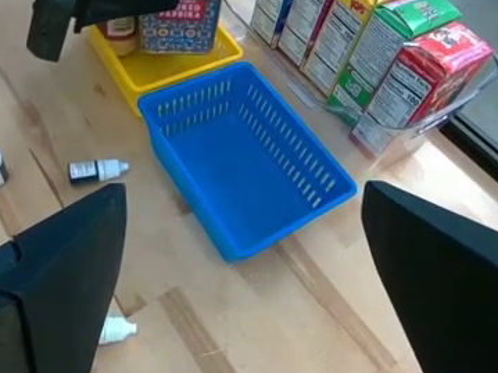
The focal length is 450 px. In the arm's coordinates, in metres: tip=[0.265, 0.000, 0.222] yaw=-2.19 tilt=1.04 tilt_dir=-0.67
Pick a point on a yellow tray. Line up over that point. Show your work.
Yellow tray: pixel (142, 71)
Spot straight below the gripper: below the image
Gap right in the image: about -0.063 m
Gap up in the image: about 0.274 m
Image right, in the arm's axes = (cos(yaw), sin(yaw)) = (cos(-2.19), sin(-2.19)) = (-0.580, -0.814)
Image up, in the arm's axes = (-sin(yaw), cos(yaw)) = (0.814, -0.580)
Move = gap right * image right + gap up * image up = -0.063 * (-0.580, -0.814) + 0.274 * (0.814, -0.580) = (0.260, -0.108) m
Target = tip + move = (0.265, 0.000) + (0.260, -0.108) = (0.525, -0.108) m
Distance to move = sqrt(0.260^2 + (-0.108)^2) = 0.282 m
Lined up to begin with (within 0.02 m)? 0.282 >= 0.02, so no
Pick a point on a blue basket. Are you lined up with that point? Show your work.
Blue basket: pixel (257, 174)
Spot straight below the gripper: below the image
Gap right in the image: about 0.048 m
Gap up in the image: about 0.167 m
Image right, in the arm's axes = (cos(yaw), sin(yaw)) = (cos(-2.19), sin(-2.19)) = (-0.580, -0.814)
Image up, in the arm's axes = (-sin(yaw), cos(yaw)) = (0.814, -0.580)
Move = gap right * image right + gap up * image up = 0.048 * (-0.580, -0.814) + 0.167 * (0.814, -0.580) = (0.108, -0.136) m
Target = tip + move = (0.265, 0.000) + (0.108, -0.136) = (0.373, -0.136) m
Distance to move = sqrt(0.108^2 + (-0.136)^2) = 0.174 m
Lined up (within 0.02 m)? 0.174 >= 0.02, so no
